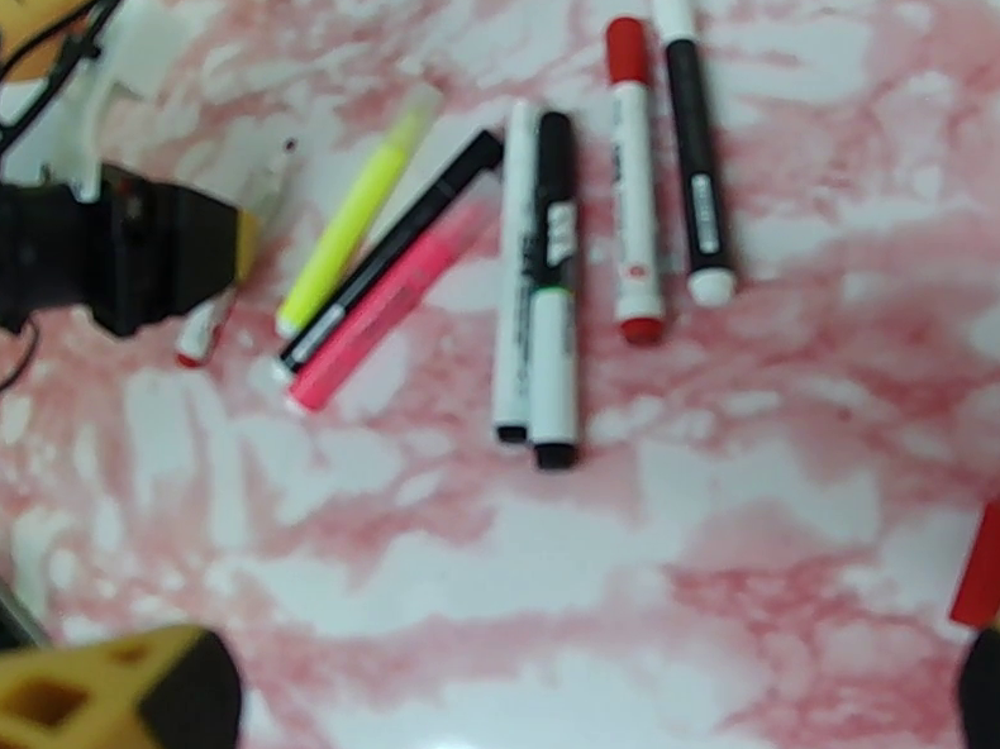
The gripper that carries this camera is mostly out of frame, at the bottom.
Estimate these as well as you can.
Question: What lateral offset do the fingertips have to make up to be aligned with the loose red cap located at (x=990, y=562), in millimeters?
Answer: Roughly 109 mm to the right for the loose red cap located at (x=990, y=562).

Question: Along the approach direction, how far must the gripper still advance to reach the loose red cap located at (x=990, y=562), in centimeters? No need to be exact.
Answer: Looks like 9 cm.

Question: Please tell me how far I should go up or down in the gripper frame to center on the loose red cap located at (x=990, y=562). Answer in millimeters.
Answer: The up/down move of the end effector in its own frame that lines it up with the loose red cap located at (x=990, y=562) is 85 mm down.

